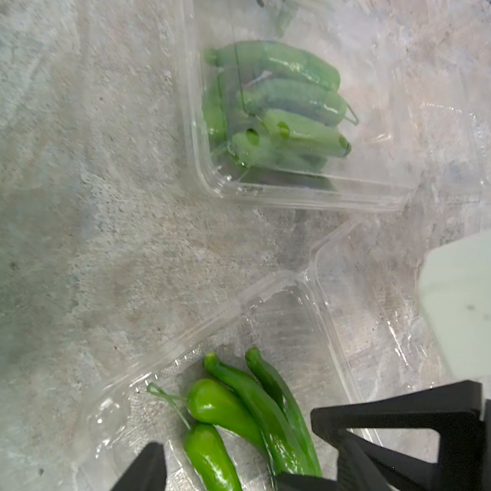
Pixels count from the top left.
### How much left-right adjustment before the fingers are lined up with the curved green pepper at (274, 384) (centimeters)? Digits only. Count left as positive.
-1.4

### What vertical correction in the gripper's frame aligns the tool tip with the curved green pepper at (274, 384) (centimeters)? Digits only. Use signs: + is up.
-7.0

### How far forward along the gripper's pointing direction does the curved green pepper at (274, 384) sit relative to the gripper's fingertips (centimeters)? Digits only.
9.4

